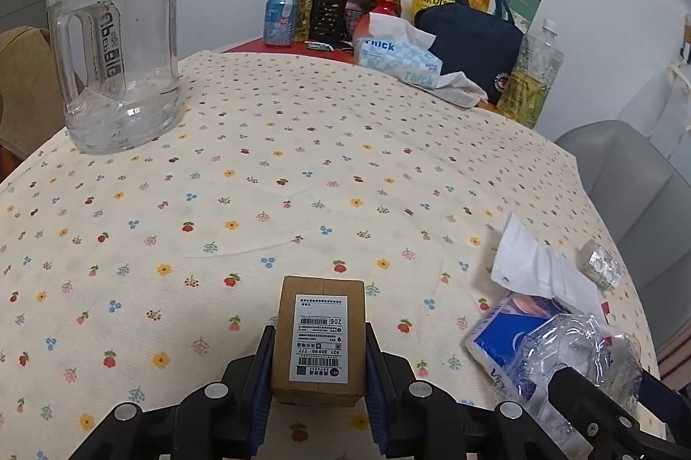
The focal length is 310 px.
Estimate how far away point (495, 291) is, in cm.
16.9
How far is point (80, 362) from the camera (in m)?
0.105
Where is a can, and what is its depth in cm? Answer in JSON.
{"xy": [281, 7], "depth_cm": 45.1}
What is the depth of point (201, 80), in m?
0.336
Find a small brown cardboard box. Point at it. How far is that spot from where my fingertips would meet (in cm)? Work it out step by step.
Where the fingertips would meet: at (315, 336), depth ≈ 13.1 cm
Small brown cardboard box: at (295, 392), depth ≈ 9.5 cm
Ahead = object depth - fingertip depth = 9.5 - 13.1 = -3.6 cm
Right of the fingertips ≈ -0.7 cm
Down from the fingertips ≈ 1.1 cm
Straight-line distance = sqrt(ahead^2 + right^2 + down^2) = sqrt((-3.6)^2 + (-0.7)^2 + 1.1^2) = 3.8 cm
